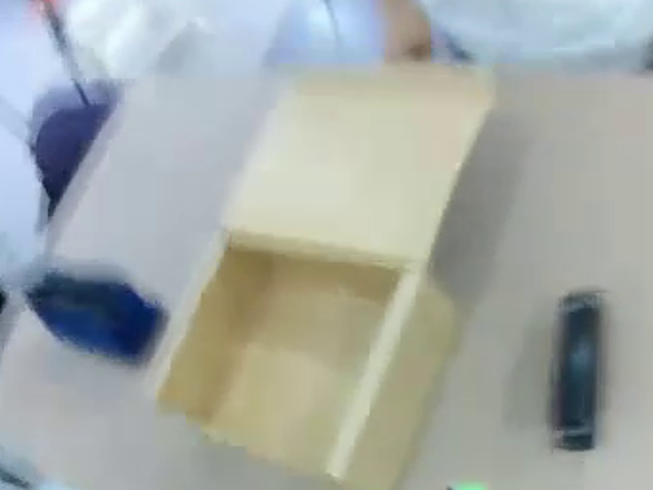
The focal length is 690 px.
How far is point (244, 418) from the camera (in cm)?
69.1
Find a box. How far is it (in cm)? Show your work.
Position in the image: (316, 326)
Opposite edges: (267, 457), (411, 66)
Apparent size = √((411 − 267)² + (457 − 66)²) = 417 px
Actual size ≈ 40.4 cm
Distance from the camera = focal length × actual size ÷ apparent size = 690 × 40.4 ÷ 417 = 66.8 cm
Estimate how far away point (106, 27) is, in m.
2.580
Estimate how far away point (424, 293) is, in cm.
54.8
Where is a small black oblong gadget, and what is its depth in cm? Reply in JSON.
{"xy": [581, 311], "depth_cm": 49.5}
